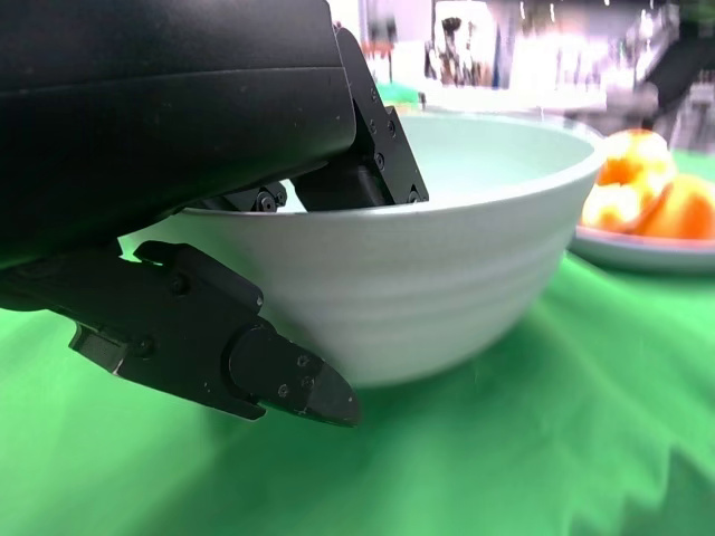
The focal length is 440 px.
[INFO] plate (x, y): column 649, row 251
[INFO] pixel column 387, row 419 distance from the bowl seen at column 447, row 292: 0.069 meters.
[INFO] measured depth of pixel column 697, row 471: 0.148 meters.
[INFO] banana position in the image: No banana visible.
